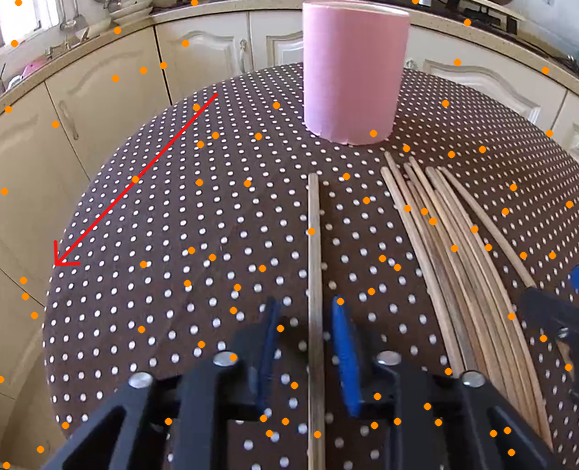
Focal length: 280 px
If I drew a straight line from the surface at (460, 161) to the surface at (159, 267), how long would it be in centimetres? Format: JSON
{"answer_cm": 23.8}

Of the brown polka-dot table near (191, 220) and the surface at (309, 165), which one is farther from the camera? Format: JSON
{"answer": "surface at (309, 165)"}

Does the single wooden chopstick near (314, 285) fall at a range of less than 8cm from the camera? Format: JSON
{"answer": false}

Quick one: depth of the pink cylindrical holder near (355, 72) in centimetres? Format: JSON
{"answer_cm": 16.7}

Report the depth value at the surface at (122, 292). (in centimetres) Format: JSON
{"answer_cm": 13.7}

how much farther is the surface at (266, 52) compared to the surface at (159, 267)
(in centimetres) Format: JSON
{"answer_cm": 49.8}

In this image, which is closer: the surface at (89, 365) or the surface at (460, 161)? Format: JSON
{"answer": "surface at (89, 365)"}

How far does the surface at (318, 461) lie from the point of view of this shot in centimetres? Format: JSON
{"answer_cm": 8.6}

